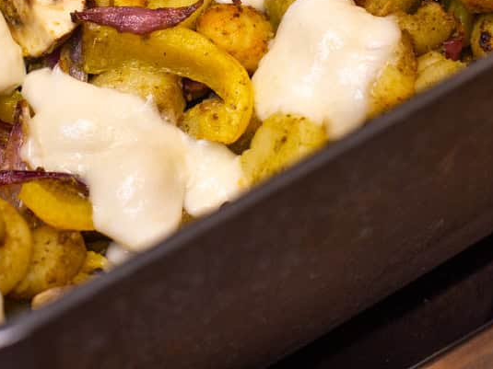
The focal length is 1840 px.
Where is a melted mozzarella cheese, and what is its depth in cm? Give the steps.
Pixel: (123, 158)
Edge pixels: (22, 94), (212, 209)
Apparent span = sqrt((212 - 22)**2 + (209 - 94)**2) = 222 px
Real span ~ 6.0 cm
Depth = focal length * real span / apparent span = 1840 * 6.0 / 222 = 49.7 cm
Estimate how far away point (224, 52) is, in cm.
50.5
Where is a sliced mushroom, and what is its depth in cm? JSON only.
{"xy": [41, 7], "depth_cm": 51.4}
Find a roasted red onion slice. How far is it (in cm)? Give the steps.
Pixel: (137, 17)
Edge pixels: (73, 18), (201, 5)
Apparent span = sqrt((201 - 73)**2 + (18 - 5)**2) = 129 px
Real span ~ 3.6 cm
Depth = focal length * real span / apparent span = 1840 * 3.6 / 129 = 51.3 cm
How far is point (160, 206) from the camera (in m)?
0.481
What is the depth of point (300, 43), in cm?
50.2
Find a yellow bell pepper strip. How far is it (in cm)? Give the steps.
Pixel: (180, 63)
Edge pixels: (85, 24), (251, 109)
Apparent span = sqrt((251 - 85)**2 + (109 - 24)**2) = 186 px
Real span ~ 5.1 cm
Depth = focal length * real span / apparent span = 1840 * 5.1 / 186 = 50.5 cm
